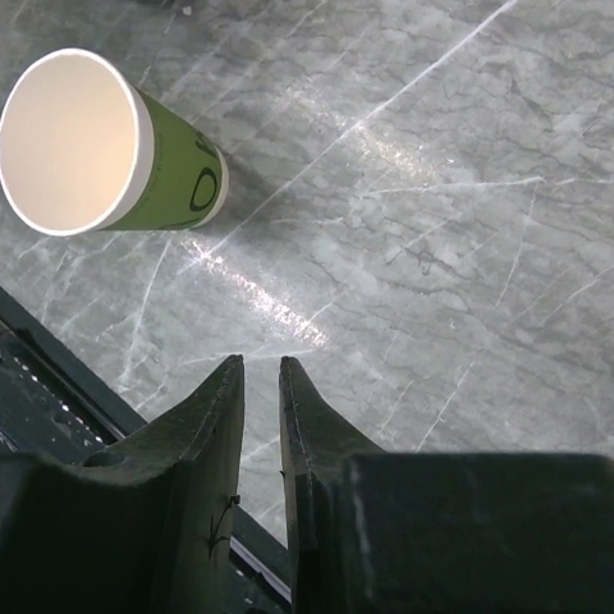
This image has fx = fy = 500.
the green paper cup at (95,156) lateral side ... left
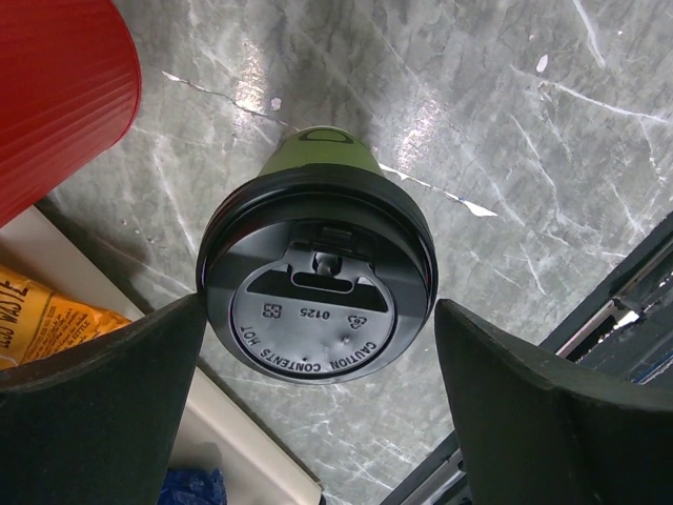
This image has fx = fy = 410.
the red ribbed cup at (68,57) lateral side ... left
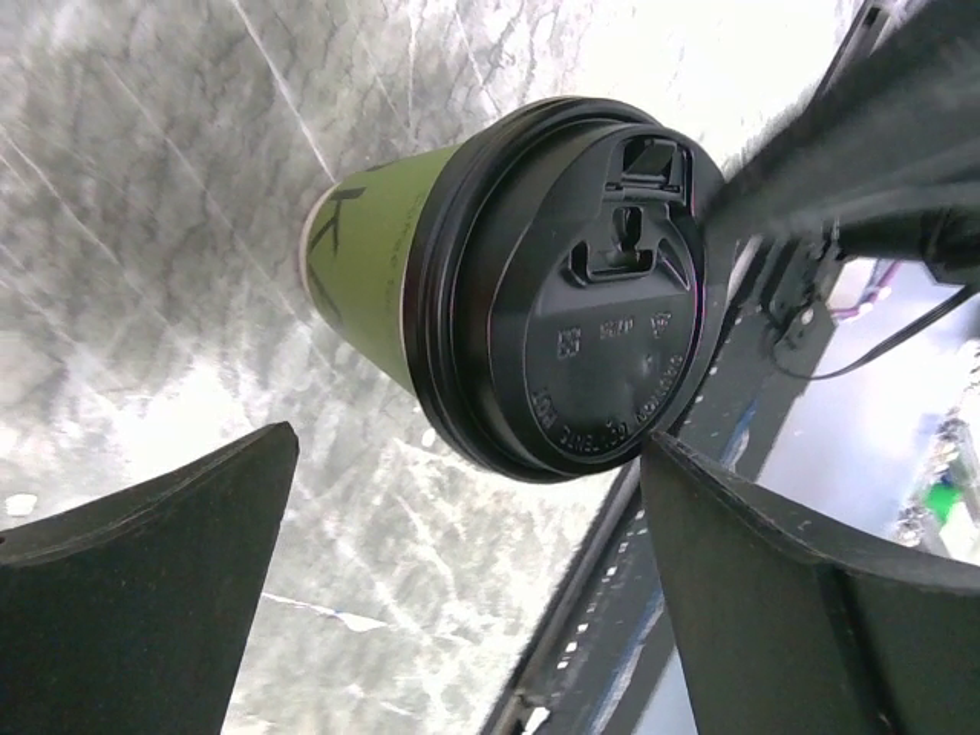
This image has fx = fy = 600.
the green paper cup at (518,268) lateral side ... right
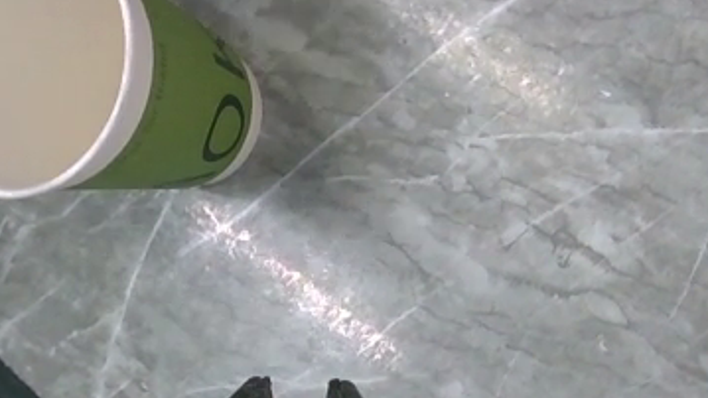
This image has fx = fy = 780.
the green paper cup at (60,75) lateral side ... left
